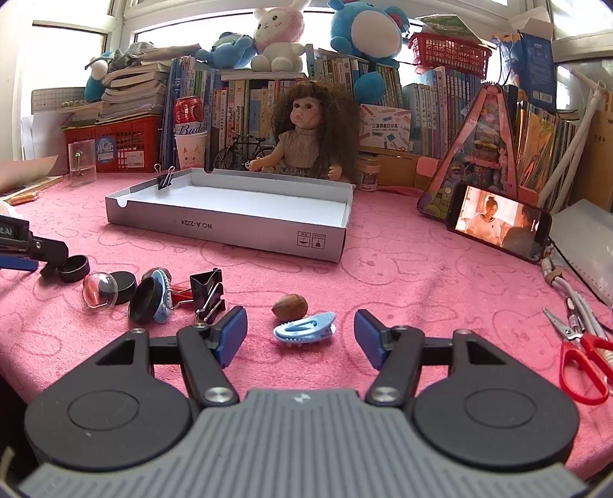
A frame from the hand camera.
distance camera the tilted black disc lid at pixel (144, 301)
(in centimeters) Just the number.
16.9
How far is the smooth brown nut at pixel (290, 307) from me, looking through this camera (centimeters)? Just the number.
18.4
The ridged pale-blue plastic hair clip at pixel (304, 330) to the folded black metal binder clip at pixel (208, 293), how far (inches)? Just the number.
2.5
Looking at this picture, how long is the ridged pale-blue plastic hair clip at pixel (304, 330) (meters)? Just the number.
0.036
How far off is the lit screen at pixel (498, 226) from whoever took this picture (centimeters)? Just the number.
35.4
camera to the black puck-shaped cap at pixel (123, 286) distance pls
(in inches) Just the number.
7.3
